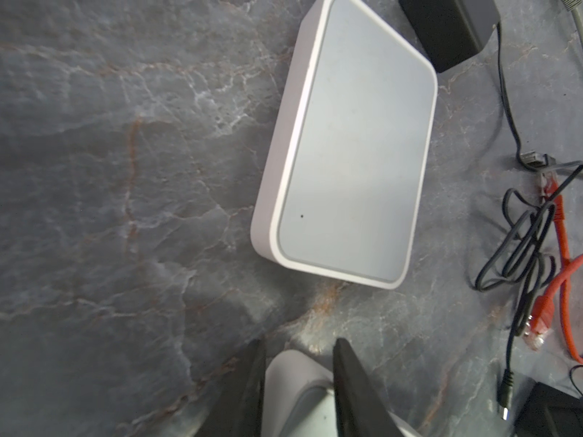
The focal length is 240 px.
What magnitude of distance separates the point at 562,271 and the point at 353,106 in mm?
253

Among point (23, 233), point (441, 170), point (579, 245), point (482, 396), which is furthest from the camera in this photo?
point (579, 245)

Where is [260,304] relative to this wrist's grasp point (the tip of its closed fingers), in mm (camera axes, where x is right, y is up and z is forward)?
(-14, 16, 9)

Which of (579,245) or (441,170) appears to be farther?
(579,245)

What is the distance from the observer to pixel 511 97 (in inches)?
7.83

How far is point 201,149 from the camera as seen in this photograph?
93 millimetres

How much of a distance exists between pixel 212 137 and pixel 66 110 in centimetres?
4.3

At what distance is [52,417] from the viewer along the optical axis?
0.247 feet

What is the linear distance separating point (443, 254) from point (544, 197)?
157mm

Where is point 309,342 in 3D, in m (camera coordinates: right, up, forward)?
(0.009, -0.053, 0.114)

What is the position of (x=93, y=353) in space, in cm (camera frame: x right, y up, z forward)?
(-6.3, -4.0, 7.9)

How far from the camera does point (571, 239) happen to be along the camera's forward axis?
0.259 m

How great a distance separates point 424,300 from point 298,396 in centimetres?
10.4

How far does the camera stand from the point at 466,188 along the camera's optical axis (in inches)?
6.69

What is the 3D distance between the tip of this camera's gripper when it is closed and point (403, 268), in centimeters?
5.9

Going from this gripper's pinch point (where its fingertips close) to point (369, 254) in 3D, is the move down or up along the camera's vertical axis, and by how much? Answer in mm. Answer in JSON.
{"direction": "up", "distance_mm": 36}

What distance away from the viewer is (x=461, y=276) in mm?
168

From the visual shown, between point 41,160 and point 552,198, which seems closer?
point 41,160

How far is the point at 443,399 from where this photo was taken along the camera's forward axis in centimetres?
15.9

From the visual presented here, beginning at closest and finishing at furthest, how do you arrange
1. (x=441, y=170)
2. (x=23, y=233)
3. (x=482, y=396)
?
1. (x=23, y=233)
2. (x=441, y=170)
3. (x=482, y=396)

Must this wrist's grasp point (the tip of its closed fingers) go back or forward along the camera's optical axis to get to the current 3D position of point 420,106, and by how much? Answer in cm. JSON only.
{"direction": "forward", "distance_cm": 1.9}

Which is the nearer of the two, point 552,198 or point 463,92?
point 463,92

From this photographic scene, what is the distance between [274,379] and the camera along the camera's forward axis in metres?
0.096

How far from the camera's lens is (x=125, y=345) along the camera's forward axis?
3.27 inches

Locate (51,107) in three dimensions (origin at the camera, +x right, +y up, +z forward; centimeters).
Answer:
(-7.1, 3.1, 7.4)

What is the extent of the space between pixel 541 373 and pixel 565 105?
0.253 meters
